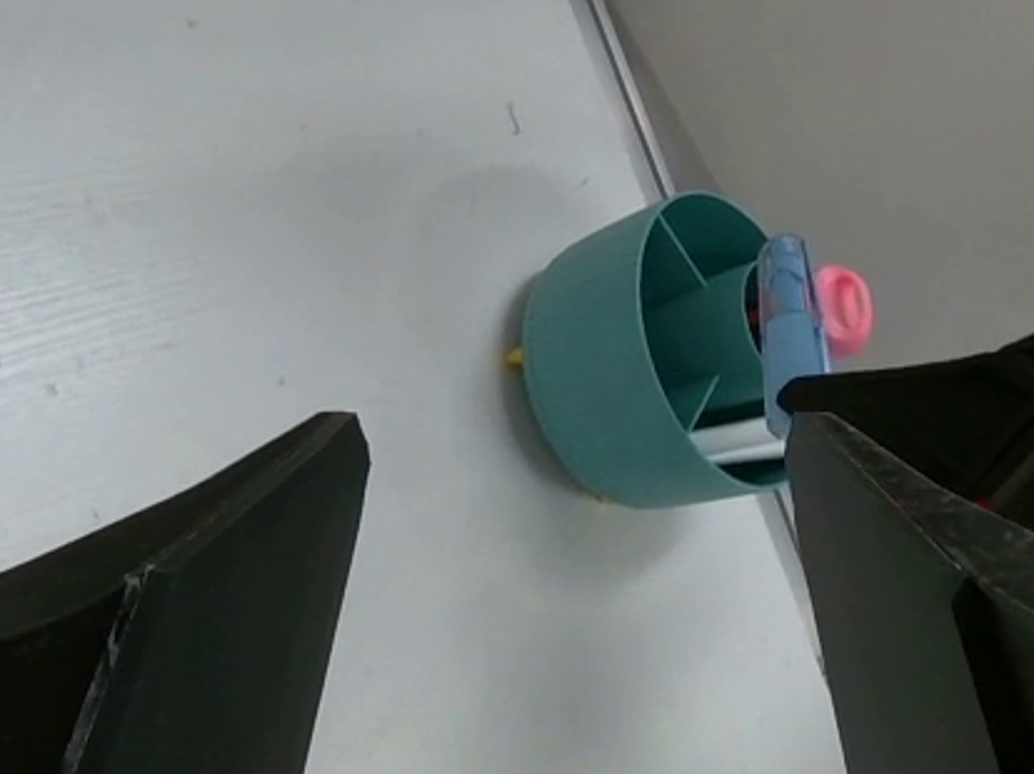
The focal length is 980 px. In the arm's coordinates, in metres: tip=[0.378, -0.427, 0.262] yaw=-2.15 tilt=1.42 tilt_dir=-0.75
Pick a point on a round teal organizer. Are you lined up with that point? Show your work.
Round teal organizer: pixel (640, 355)
Spot straight below the gripper: (13, 620)
Gap right in the picture: about 0.188 m
Gap up in the picture: about 0.120 m
Picture right, in the arm's axes = (cos(yaw), sin(yaw)) = (cos(-2.15), sin(-2.15)) = (-0.547, -0.837)
Picture up, in the arm's axes = (-sin(yaw), cos(yaw)) = (0.837, -0.547)
Move = gap right * picture right + gap up * picture up = 0.188 * (-0.547, -0.837) + 0.120 * (0.837, -0.547) = (-0.002, -0.223) m
Target = tip + move = (0.378, -0.427) + (-0.002, -0.223) = (0.376, -0.650) m
Length of the move = sqrt((-0.002)^2 + (-0.223)^2) = 0.223 m
Lined up (within 0.02 m)? 0.223 >= 0.02, so no
